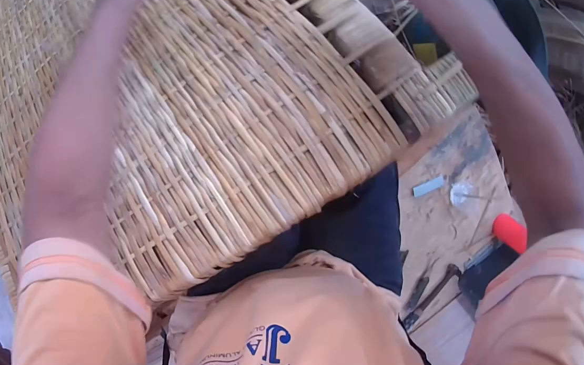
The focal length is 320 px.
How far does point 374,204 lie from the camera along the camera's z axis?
0.46m

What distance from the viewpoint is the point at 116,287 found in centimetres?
21.9

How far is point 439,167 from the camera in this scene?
0.58 metres

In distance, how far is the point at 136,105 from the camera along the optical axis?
0.33 metres

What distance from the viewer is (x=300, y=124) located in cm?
31.2

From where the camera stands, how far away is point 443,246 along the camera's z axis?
2.108 feet

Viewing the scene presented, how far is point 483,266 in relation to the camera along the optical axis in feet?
2.28

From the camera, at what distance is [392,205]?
1.558 feet

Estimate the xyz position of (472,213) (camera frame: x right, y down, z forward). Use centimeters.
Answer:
(40.2, 5.8, 62.6)

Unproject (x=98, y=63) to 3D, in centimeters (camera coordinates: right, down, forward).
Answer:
(-16.9, -11.4, 24.2)

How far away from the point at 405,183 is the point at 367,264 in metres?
0.20

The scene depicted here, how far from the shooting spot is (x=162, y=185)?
0.31m

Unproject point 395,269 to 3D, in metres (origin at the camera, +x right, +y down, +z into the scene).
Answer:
(0.166, 0.129, 0.474)
